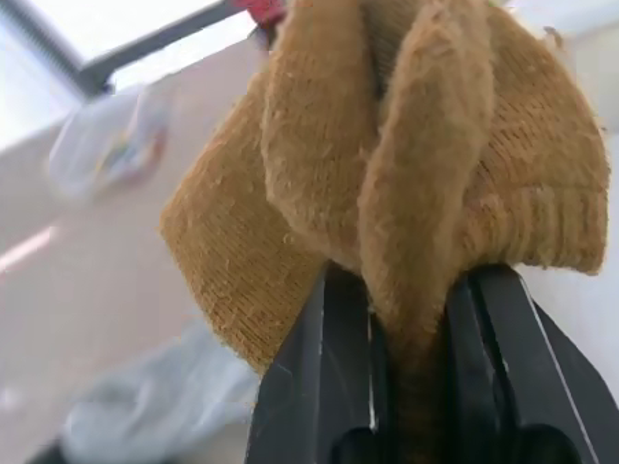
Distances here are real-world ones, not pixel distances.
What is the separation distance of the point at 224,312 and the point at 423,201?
5.1 cm

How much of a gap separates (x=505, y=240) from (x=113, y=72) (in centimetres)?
86.9

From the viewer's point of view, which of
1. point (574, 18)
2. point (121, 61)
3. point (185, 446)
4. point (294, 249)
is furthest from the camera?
point (121, 61)

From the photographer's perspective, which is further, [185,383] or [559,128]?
[185,383]

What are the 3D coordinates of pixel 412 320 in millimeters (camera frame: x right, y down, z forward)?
(13, 11, 66)

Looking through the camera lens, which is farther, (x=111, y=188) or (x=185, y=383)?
(x=111, y=188)

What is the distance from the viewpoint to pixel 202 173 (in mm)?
101

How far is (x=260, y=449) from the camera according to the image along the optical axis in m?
0.06

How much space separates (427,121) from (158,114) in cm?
52.2

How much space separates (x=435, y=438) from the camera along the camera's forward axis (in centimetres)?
6.7

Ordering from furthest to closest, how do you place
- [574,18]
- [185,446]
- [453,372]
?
1. [185,446]
2. [574,18]
3. [453,372]

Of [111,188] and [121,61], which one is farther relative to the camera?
[121,61]

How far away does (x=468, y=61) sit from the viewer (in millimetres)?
67

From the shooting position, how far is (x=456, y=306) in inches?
2.61

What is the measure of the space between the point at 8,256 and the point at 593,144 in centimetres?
57.5

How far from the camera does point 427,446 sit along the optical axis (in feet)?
0.22

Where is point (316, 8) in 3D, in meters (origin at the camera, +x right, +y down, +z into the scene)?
(0.001, -0.034, 0.081)

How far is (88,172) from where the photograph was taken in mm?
545

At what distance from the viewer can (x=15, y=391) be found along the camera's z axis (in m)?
0.41

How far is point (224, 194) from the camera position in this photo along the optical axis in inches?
3.87

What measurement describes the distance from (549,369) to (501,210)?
0.02m

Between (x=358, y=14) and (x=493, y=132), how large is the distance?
0.092ft

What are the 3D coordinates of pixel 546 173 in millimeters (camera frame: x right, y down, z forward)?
(33, -8, 73)
